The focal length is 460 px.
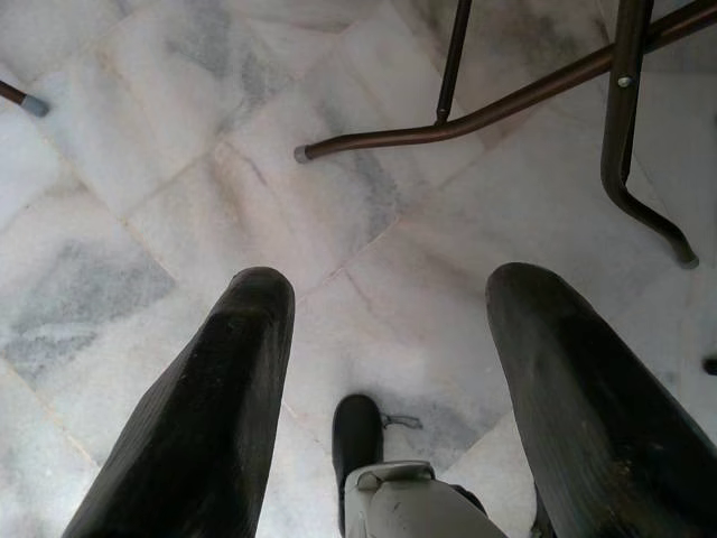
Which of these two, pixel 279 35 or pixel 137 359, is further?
pixel 279 35

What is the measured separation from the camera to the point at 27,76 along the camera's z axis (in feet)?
2.370

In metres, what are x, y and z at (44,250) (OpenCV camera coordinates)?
(-0.478, -0.028, 0.676)

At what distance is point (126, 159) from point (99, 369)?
0.319 meters

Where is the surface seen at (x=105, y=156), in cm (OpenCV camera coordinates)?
(-40.1, -17.5, 70.4)

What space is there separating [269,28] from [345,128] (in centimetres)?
21.9

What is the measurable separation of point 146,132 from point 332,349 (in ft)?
1.467

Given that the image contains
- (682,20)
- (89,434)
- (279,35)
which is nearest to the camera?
(682,20)

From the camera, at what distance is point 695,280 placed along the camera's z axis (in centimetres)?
71.2

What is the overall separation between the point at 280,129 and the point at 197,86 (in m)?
0.154

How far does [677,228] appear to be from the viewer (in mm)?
615

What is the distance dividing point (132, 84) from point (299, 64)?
0.270 m

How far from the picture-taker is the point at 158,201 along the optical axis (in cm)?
69.4

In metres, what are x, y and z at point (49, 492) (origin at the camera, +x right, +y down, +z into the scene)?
(-0.433, 0.308, 0.624)

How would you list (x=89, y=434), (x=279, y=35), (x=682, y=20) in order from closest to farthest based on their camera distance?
(x=682, y=20)
(x=89, y=434)
(x=279, y=35)

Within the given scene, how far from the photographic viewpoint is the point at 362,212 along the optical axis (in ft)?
2.310

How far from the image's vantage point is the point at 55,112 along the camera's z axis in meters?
0.713

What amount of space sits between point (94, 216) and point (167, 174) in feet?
0.411

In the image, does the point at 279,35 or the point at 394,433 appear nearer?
the point at 394,433

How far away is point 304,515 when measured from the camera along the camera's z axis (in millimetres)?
630

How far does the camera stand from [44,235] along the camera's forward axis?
26.74 inches

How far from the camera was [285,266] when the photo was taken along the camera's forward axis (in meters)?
0.685

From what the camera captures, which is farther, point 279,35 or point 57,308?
point 279,35
